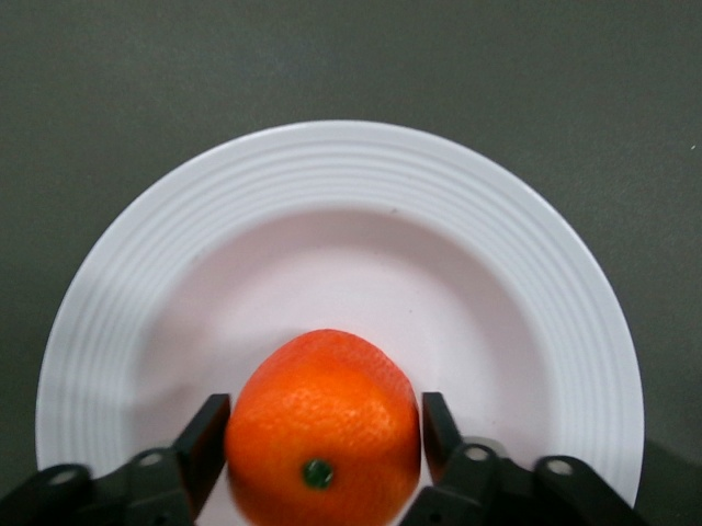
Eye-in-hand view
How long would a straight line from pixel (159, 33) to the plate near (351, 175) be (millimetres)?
118 millimetres.

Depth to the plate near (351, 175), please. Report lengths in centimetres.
15.7 centimetres.

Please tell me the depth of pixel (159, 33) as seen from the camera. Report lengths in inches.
7.5 inches.

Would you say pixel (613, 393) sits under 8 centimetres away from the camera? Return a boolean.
False

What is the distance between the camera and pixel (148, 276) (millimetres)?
159 millimetres.

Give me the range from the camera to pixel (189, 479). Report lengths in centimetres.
11.6 centimetres.

